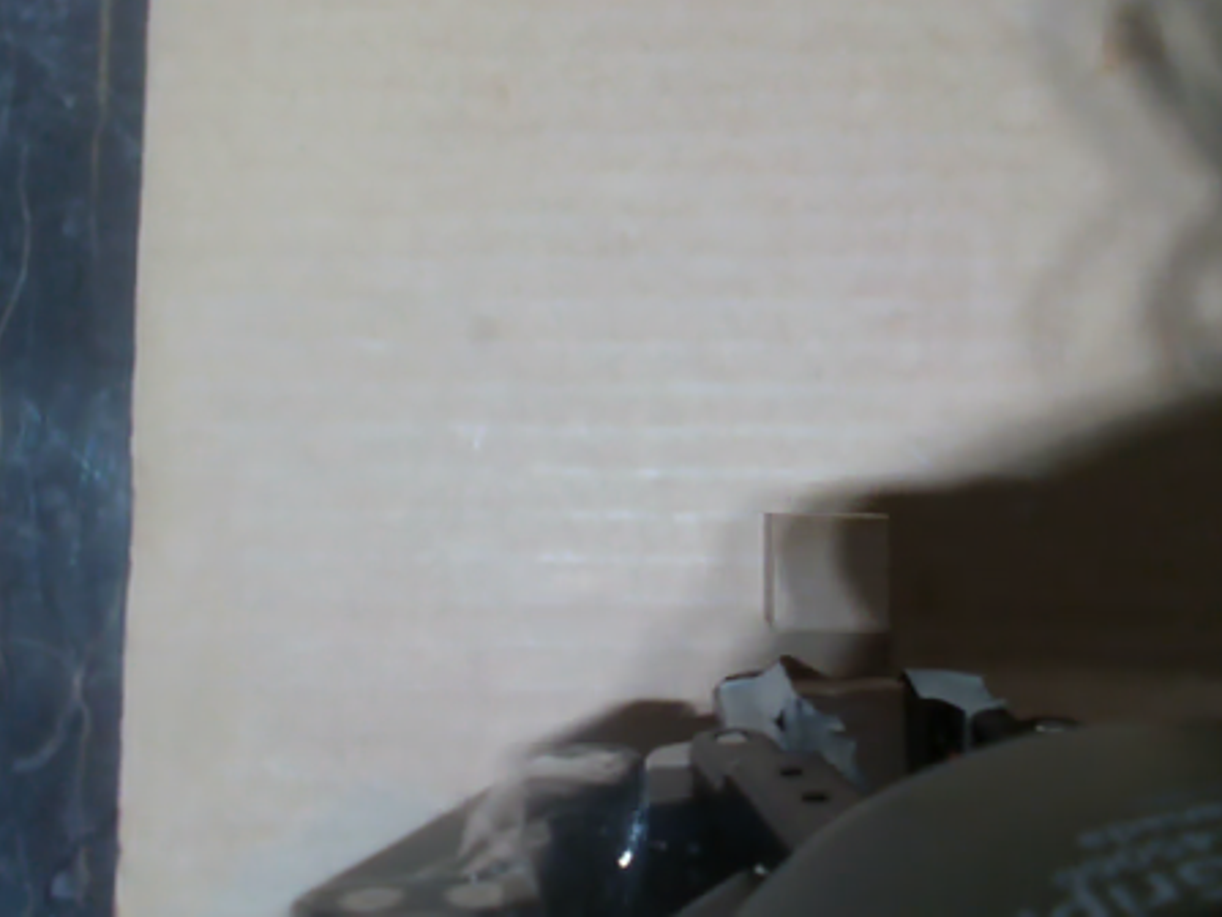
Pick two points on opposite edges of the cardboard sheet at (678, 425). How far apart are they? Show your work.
Real size ≈ 17.1 cm
Edge pixels: (137, 425), (1067, 425)
Apparent size = 1067 - 137 = 930 px
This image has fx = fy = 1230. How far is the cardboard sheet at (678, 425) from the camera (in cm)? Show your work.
Depth = focal length * real size / apparent size = 1230 * 17.1 / 930 = 22.6 cm
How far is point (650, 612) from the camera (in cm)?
21.7
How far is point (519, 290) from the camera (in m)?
0.227
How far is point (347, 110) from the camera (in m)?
0.238
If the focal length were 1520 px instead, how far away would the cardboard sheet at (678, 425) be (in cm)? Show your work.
Depth = focal length * real size / apparent size = 1520 * 17.1 / 930 = 27.9 cm
